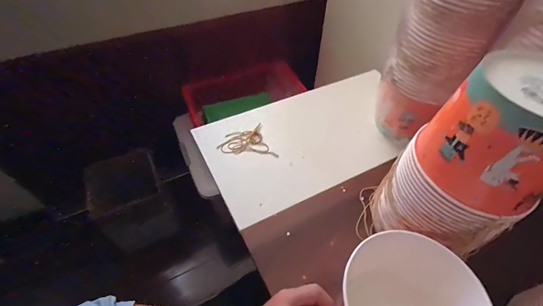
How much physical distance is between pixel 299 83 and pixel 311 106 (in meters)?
0.538

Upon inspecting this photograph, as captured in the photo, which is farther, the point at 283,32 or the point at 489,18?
the point at 283,32

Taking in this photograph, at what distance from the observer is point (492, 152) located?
0.297 m

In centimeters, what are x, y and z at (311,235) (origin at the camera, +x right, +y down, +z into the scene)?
(7.1, 14.6, 50.1)

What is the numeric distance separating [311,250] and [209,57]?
74.3cm

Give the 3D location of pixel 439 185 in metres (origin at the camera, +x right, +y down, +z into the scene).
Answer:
(0.210, 0.041, 0.353)

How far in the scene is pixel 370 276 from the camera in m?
0.426

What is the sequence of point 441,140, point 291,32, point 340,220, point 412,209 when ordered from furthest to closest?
point 291,32, point 340,220, point 412,209, point 441,140

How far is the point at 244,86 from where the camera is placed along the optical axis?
3.747 feet

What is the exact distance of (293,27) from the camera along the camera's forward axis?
1123 mm

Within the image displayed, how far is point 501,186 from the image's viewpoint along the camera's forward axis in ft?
1.016

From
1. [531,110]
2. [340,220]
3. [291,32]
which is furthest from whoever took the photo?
[291,32]

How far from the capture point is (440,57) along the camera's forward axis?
486 mm

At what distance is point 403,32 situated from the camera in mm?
511

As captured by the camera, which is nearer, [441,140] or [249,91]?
[441,140]

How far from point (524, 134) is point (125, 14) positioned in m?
0.764

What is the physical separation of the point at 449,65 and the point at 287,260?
429mm

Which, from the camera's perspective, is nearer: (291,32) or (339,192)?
(339,192)

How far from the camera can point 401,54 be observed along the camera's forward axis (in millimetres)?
533

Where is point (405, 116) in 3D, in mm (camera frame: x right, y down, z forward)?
(277, -76, 584)

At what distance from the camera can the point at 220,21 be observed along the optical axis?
0.917m

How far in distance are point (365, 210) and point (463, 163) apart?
0.238m

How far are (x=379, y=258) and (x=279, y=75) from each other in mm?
923
